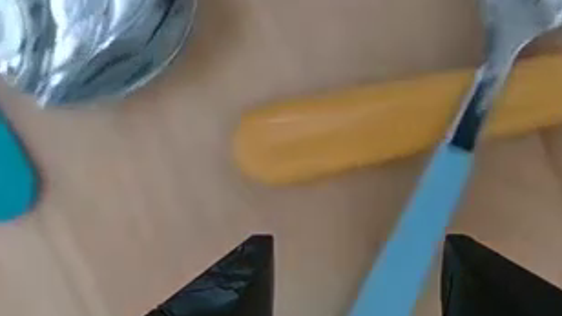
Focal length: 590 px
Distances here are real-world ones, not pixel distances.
straight-line distance the spot at [460, 42] to the spot at [318, 159]:
0.041 meters.
depth reading for the spot at [393, 227]:
0.137 meters.
true distance the spot at [59, 300] to the spot at [444, 44]:
0.115 meters.
depth to the spot at [137, 225]:
0.149 meters.
distance between the spot at [152, 83] and the spot at [393, 227]:
0.067 meters.
estimated depth of the spot at [444, 44]:
0.130 meters.
